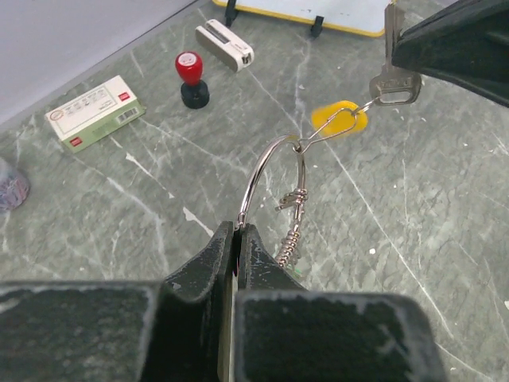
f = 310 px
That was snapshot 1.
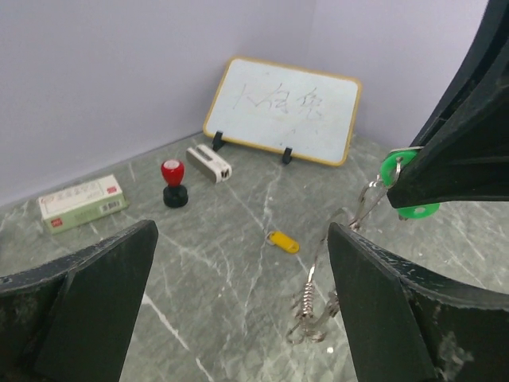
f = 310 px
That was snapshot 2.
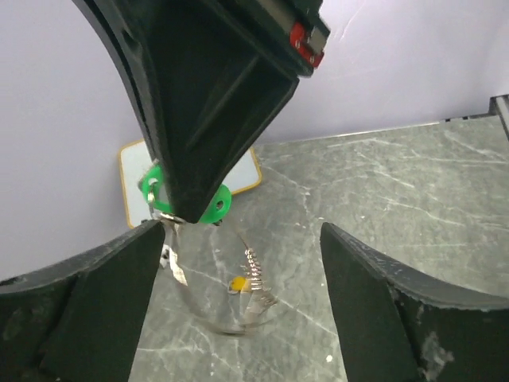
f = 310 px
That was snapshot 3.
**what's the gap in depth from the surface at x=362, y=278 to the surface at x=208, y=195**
My estimate is 4.4cm.

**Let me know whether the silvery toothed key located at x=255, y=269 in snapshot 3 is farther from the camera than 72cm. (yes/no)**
No.

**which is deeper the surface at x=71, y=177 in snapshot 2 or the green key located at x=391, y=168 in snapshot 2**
That's the surface at x=71, y=177 in snapshot 2.

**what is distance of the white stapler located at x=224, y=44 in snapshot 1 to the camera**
Estimated at 47.8cm.

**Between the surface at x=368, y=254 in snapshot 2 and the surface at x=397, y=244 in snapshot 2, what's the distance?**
I'd say 42.7cm.

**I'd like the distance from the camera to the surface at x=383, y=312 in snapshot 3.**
The depth is 8.6cm.

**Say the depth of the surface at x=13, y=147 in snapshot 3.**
About 52.9cm from the camera.

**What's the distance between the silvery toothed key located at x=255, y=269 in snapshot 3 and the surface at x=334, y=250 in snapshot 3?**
That's roughly 36.6cm.

